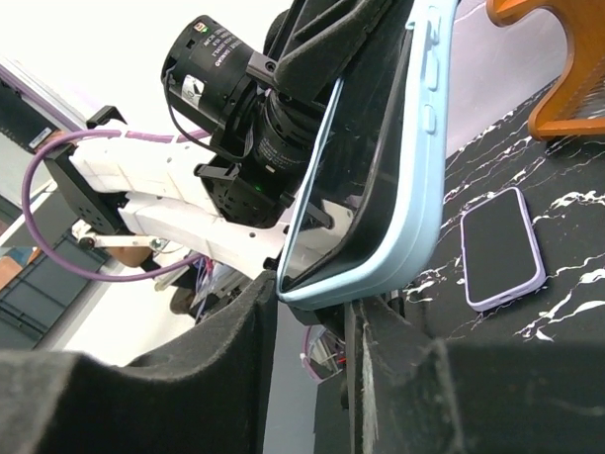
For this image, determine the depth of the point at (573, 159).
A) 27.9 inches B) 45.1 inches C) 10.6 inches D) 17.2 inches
D
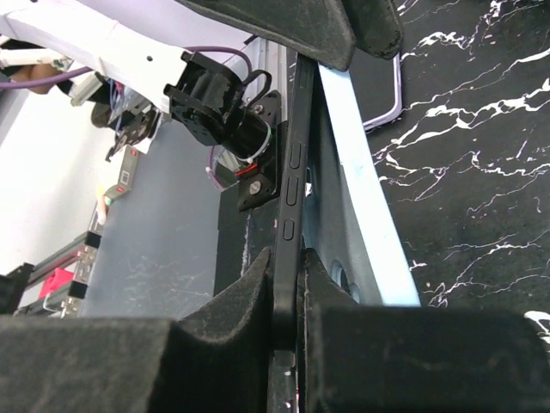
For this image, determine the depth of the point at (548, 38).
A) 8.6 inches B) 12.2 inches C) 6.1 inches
B
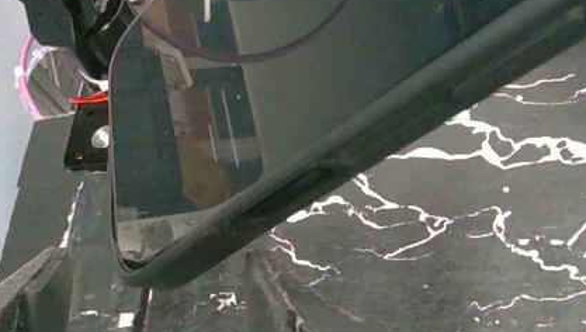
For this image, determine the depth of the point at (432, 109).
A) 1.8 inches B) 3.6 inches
B
